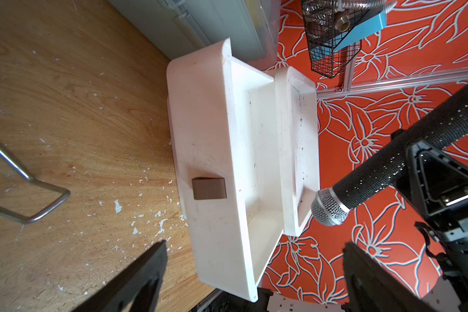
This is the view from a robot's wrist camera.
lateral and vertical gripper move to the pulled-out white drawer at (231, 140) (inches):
left 0.8 and up 0.9
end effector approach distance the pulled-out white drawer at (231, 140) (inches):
3.6
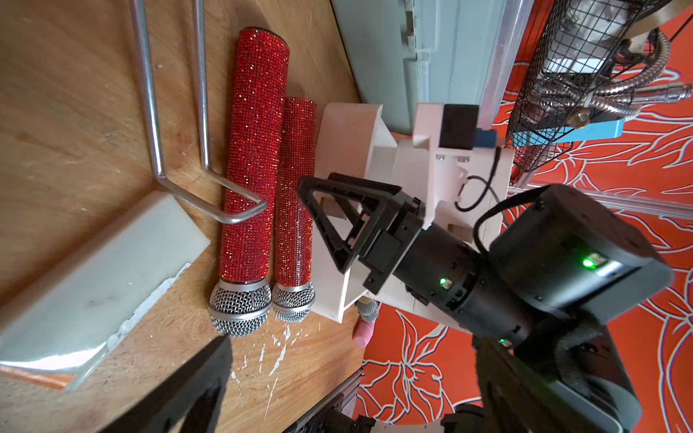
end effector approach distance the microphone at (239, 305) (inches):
3.1
